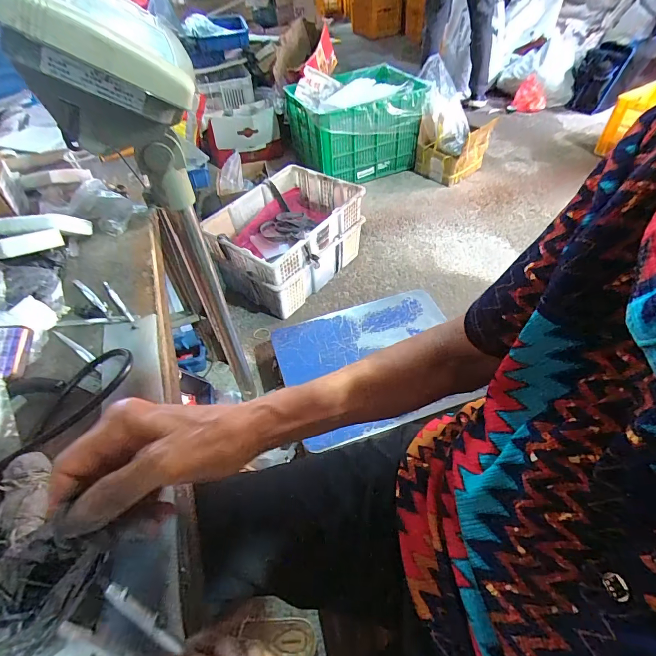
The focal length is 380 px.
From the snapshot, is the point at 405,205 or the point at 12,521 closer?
the point at 12,521

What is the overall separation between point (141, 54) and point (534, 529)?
0.476 meters

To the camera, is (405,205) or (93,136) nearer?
(93,136)

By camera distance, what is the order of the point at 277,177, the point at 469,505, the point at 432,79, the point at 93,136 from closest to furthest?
the point at 469,505 < the point at 93,136 < the point at 277,177 < the point at 432,79

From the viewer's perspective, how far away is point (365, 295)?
1412mm

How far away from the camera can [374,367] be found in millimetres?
296

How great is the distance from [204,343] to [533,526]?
1076mm

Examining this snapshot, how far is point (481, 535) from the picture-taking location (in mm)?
234

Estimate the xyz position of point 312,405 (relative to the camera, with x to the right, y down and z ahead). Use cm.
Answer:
(-1.1, 5.5, 26.5)

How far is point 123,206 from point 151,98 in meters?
0.240

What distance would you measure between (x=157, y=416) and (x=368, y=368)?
0.503 feet

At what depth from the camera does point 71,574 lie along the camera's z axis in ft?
0.781

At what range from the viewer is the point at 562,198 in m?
1.776

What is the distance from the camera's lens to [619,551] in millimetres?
182

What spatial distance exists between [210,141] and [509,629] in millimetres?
2837

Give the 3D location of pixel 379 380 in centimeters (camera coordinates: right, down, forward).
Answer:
(4.0, 4.1, 29.5)

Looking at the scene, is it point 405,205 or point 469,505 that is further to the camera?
point 405,205

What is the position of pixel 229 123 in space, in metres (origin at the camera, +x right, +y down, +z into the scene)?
(-0.625, -1.302, 2.386)

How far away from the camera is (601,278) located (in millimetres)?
192

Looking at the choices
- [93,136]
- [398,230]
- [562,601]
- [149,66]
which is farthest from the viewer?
[398,230]

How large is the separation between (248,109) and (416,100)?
1.262m

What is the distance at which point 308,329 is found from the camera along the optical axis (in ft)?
3.704

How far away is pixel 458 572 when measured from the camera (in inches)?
10.09
